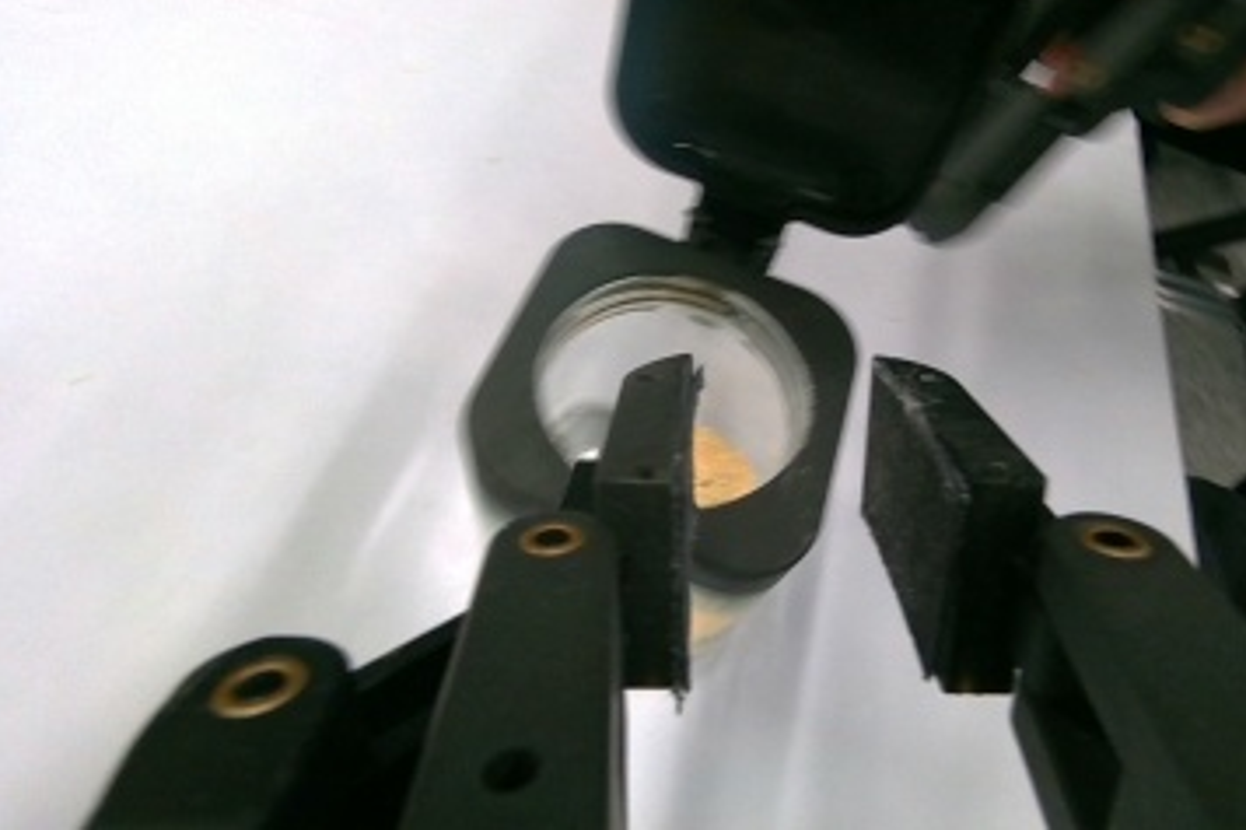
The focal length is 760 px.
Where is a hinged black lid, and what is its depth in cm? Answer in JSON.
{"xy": [796, 89], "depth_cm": 15.5}
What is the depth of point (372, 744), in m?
0.07
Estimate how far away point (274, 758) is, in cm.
5.2
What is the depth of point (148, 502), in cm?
20.3
